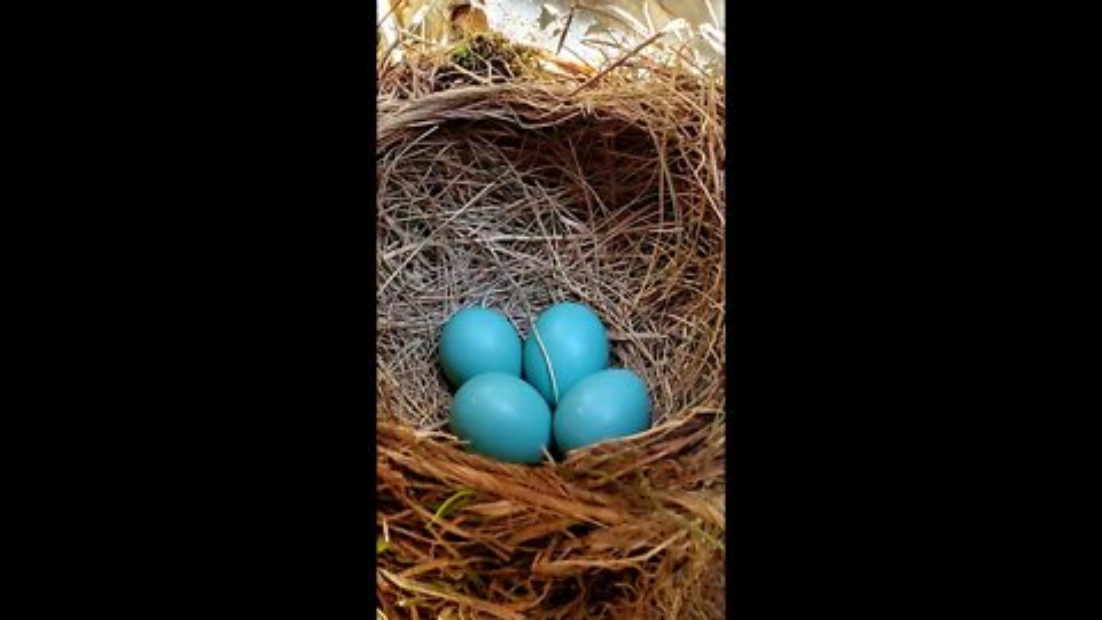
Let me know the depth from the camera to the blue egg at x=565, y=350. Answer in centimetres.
50.6 centimetres
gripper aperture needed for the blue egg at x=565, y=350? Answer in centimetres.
2.2 centimetres
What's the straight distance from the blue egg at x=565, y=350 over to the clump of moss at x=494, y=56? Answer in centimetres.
8.8 centimetres
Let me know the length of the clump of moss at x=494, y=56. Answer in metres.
0.025 metres
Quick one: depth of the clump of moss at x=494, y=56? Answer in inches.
20.5 inches
